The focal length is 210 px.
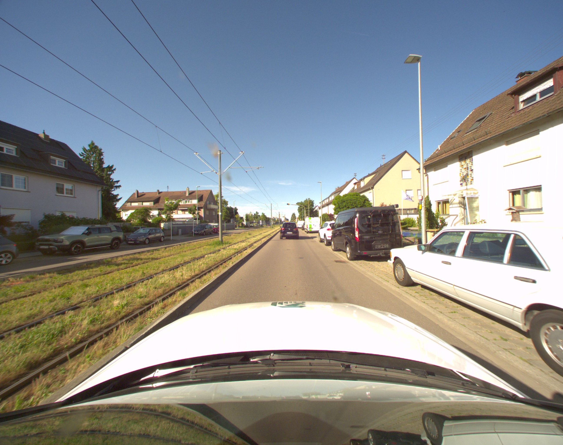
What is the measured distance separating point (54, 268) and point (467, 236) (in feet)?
39.5

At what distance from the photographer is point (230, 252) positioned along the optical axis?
11.2 meters

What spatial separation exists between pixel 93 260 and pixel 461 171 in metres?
22.7

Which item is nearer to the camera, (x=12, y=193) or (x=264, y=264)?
(x=264, y=264)

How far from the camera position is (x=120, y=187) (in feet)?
148

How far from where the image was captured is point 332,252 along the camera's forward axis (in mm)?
11159

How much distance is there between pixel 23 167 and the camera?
705 inches

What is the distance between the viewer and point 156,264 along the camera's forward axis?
835cm

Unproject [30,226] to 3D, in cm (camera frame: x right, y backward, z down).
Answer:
(-2249, -1855, 44)

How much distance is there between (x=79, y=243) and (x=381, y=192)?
31.1 meters

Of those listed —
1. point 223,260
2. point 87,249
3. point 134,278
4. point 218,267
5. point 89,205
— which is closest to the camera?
point 134,278

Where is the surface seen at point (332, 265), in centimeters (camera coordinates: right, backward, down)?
(170, -766, 158)

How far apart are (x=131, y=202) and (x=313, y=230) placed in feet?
186

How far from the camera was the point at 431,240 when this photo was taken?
13.3 ft

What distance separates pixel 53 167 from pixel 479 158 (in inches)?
1416

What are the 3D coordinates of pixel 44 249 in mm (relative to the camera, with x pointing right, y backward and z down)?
(-13784, -12068, 1610)

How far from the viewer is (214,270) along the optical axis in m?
7.17

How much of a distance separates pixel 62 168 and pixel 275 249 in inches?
996

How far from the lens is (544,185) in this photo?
9955mm

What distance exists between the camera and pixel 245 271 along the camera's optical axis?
6.83 meters

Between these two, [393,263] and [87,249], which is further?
[87,249]

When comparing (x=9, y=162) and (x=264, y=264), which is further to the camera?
(x=9, y=162)

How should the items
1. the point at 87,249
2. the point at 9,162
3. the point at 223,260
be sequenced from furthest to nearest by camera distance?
the point at 9,162, the point at 87,249, the point at 223,260
